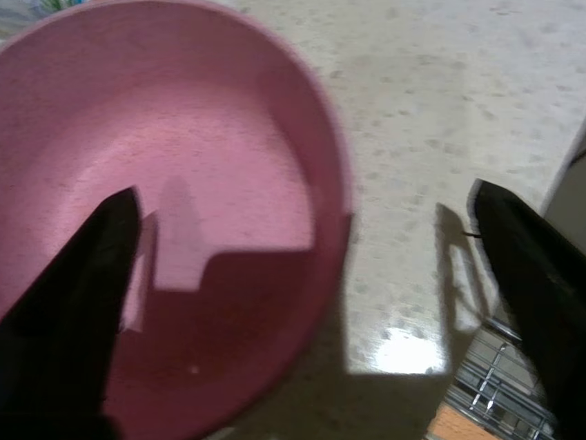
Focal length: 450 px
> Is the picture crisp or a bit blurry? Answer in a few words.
A bit blurry
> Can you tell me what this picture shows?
A pink bowl sits on a pale speckled surface, with dark gripper fingers at the edges and part of a metal wire rack in the lower right corner.
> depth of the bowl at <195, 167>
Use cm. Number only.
16.9
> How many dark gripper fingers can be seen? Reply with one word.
Two
